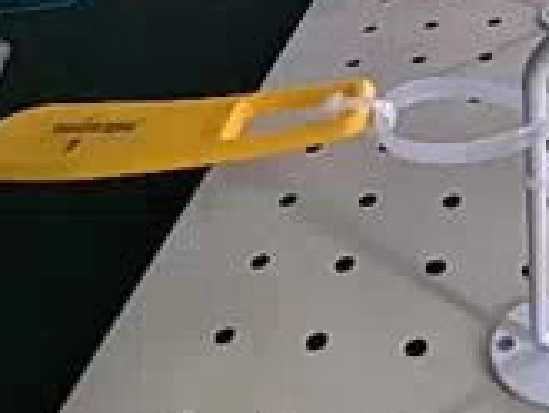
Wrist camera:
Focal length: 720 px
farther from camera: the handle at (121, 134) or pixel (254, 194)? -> pixel (254, 194)
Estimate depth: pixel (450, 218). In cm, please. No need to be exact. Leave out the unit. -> 22
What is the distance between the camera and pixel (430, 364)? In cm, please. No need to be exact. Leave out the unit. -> 19
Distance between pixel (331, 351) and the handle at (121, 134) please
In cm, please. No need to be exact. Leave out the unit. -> 8
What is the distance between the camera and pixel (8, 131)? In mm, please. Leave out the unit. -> 177
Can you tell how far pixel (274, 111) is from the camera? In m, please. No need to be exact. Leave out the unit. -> 0.15
